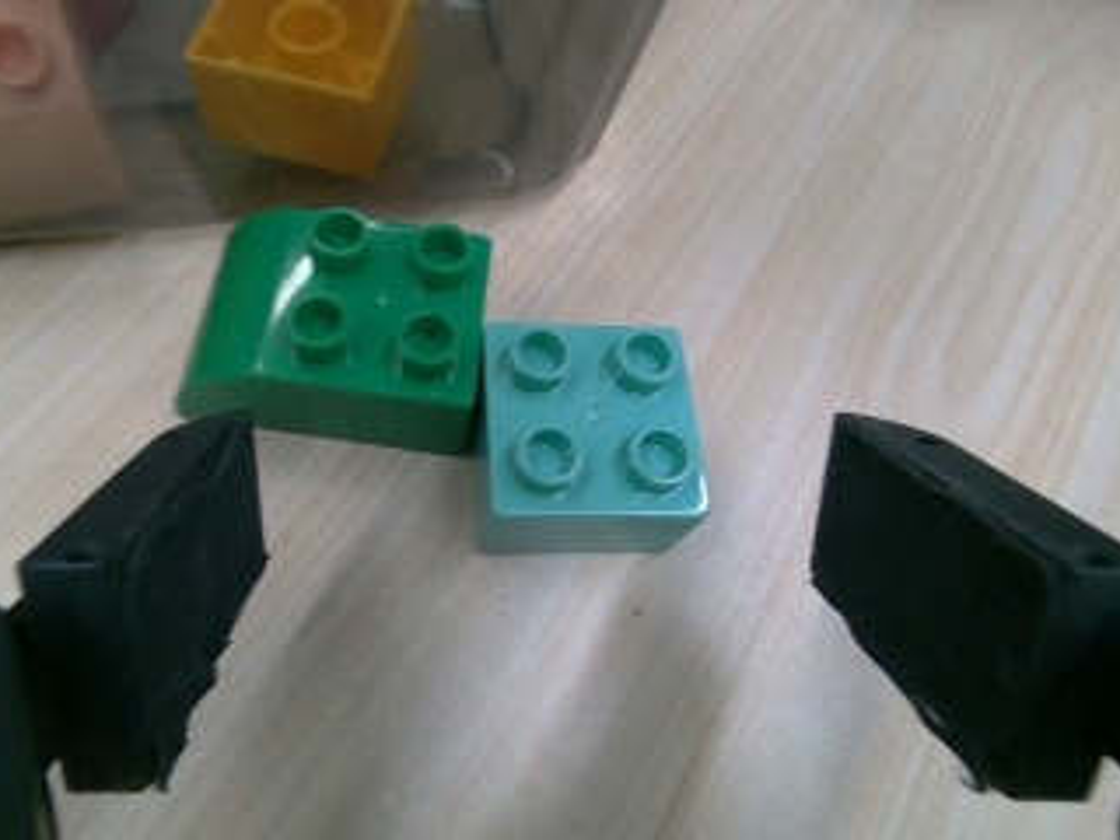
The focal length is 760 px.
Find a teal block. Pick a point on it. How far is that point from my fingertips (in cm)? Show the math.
Where the fingertips would meet: pixel (536, 470), depth: about 11.4 cm
Teal block: pixel (593, 453), depth: about 11.1 cm
Ahead = object depth - fingertip depth = 11.1 - 11.4 = -0.3 cm
Right of the fingertips: about 0.8 cm
Down from the fingertips: about -0.3 cm
Distance = sqrt(ahead^2 + right^2 + down^2) = sqrt((-0.3)^2 + 0.8^2 + (-0.3)^2) = 0.9 cm
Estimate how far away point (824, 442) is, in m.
0.138
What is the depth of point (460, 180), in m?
0.141
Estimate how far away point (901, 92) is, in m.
0.181
